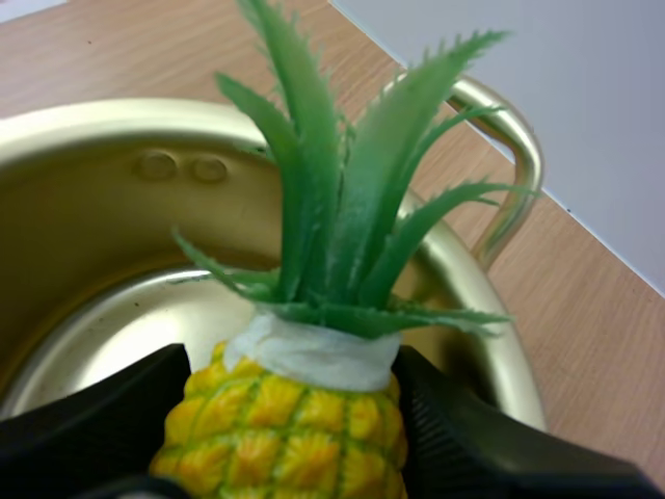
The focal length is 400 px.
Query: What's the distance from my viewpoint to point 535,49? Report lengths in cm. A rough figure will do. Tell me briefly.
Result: The depth of point 535,49 is 18 cm.
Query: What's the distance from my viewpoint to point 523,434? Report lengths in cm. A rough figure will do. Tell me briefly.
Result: The depth of point 523,434 is 7 cm.
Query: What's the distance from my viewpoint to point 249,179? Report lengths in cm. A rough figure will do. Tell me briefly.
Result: The depth of point 249,179 is 13 cm.
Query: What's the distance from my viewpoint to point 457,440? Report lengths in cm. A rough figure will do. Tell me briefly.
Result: The depth of point 457,440 is 7 cm.
